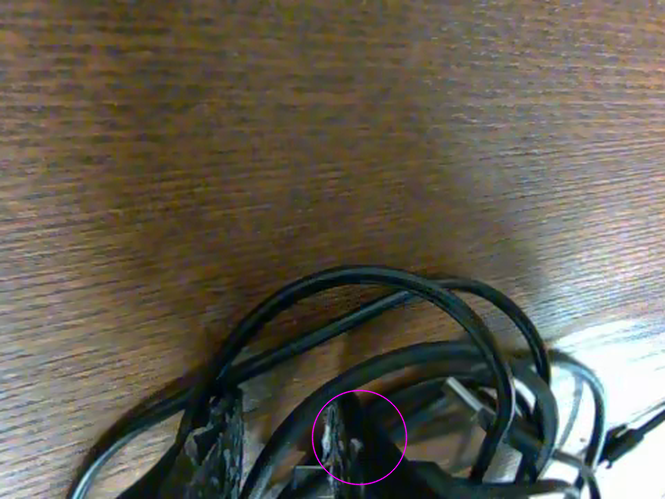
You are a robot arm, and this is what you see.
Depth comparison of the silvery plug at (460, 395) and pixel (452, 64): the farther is the silvery plug at (460, 395).
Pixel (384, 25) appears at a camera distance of 77 mm.
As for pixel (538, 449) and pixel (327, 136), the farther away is pixel (538, 449).
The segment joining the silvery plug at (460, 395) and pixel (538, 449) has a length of 42 mm.
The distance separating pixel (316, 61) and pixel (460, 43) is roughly 30 mm.
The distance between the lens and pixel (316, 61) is 74 mm.
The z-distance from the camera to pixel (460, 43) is 85 mm.
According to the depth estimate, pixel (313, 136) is 79 mm from the camera.
